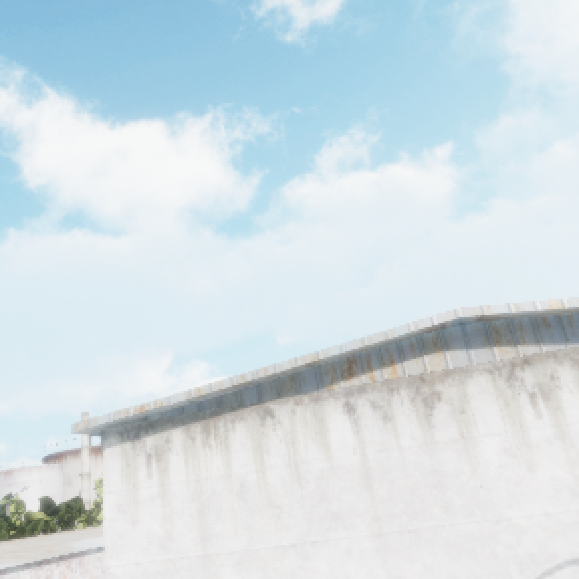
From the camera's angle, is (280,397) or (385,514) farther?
(280,397)

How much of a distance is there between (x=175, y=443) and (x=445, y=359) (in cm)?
600

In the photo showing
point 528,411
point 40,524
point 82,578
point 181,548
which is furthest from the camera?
point 40,524

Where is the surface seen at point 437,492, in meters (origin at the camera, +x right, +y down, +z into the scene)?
(2.71, 3.68, 13.04)

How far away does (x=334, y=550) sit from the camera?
1322 centimetres

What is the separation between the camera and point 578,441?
12699 millimetres

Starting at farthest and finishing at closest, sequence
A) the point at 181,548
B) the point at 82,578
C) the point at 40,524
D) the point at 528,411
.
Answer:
the point at 40,524
the point at 82,578
the point at 181,548
the point at 528,411

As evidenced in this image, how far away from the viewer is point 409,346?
1376cm

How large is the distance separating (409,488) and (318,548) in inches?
82.3

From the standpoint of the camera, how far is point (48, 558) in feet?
92.0

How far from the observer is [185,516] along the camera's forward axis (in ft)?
45.9

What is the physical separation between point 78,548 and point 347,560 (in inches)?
891

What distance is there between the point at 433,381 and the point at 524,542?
3.04m

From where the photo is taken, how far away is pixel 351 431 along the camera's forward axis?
44.7 feet

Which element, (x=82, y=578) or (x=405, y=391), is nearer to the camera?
(x=405, y=391)

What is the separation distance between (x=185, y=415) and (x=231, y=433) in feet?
3.68

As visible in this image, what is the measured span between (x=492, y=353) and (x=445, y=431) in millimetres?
1786

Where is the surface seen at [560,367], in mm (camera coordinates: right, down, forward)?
(5126, 1376, 13030)

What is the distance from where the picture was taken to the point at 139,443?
47.9 feet

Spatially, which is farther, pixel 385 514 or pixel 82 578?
pixel 82 578

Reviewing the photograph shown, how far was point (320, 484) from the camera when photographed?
1354cm

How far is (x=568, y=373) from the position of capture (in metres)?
13.0

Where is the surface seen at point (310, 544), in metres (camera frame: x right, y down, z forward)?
(0.32, 4.76, 13.34)
